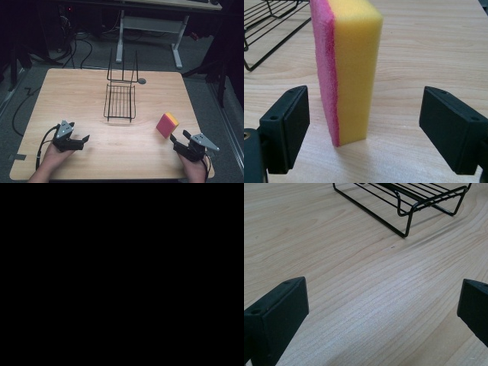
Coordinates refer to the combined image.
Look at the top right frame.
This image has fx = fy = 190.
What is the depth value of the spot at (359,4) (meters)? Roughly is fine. I'd say 0.11 m.
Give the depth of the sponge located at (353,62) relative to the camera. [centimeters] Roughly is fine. About 11 cm.
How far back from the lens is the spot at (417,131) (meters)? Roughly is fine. It's roughly 0.17 m from the lens.
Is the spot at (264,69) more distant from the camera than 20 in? No
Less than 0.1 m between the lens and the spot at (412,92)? No
